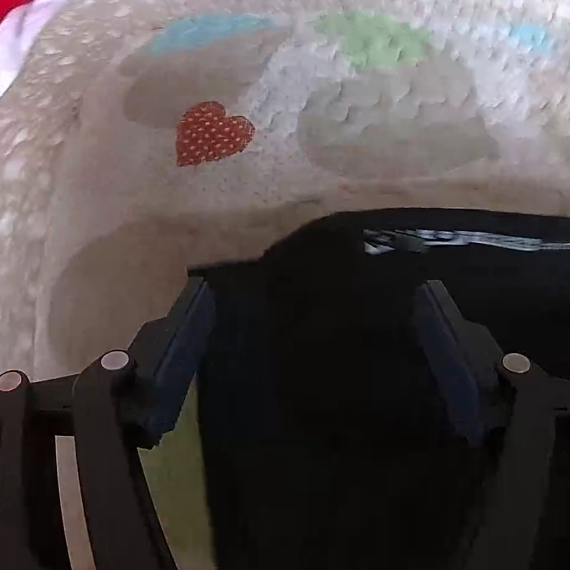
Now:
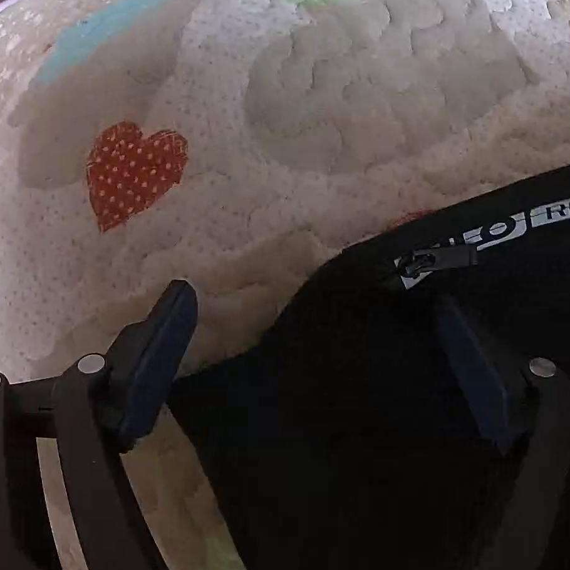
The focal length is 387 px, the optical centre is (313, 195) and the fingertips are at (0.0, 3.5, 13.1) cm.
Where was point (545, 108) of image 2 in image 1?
[497, 176]
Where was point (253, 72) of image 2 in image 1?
[310, 100]
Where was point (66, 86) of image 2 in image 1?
[171, 62]
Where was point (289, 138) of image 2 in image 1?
[321, 148]
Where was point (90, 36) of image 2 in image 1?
[195, 32]
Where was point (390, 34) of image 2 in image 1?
[406, 101]
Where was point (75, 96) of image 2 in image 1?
[178, 72]
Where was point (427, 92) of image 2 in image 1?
[418, 145]
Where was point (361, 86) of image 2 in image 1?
[376, 129]
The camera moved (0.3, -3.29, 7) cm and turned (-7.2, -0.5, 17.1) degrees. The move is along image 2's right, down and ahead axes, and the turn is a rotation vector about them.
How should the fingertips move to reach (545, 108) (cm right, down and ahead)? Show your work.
Same point in image 1: (497, 176)
Lens distortion: too large to triangulate
Depth ≈ 13.7 cm
Right of the camera ≈ 9.7 cm
Down from the camera ≈ -3.6 cm
Offset = (right, down, depth) - fingertips = (9.7, -3.6, 13.7) - (0.0, 3.5, 13.1) = (9.7, -7.1, 0.6) cm
Between the fingers? no
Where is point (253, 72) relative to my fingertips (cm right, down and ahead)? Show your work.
Same point in image 1: (310, 100)
Lens distortion: small
Without the rotation = (310, 100) rotated by (7.2, 0.5, -17.1) degrees = (277, 52)
Parallax in x = 277 - 253 = 24 px
Pixels from centre = 277 - 313 = -36 px
Depth = (focal length * move right - pixels from centre * move ahead) / parallax = (387 * 0.3 - (-36) * 7) / 24 = (116.1 - (-252)) / 24 = 368.1 / 24 = 15.3 cm
Right of the camera ≈ -2.5 cm
Down from the camera ≈ -5.1 cm
Offset = (right, down, depth) - fingertips = (-2.5, -5.1, 15.3) - (0.0, 3.5, 13.1) = (-2.5, -8.6, 2.2) cm
Between the fingers? no
